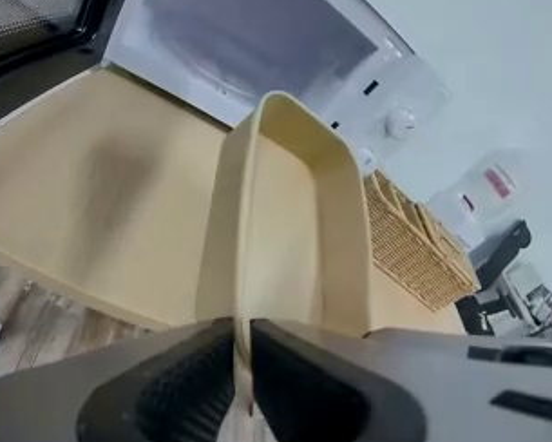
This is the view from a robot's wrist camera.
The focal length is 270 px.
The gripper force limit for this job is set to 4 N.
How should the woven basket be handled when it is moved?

Gently, keeping it upright

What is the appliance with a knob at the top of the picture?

A microwave oven

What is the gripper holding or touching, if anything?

The rim of a beige tray

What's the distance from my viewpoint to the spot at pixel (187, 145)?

318 millimeters.

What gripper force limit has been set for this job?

The gripper force limit is set to 4 N.

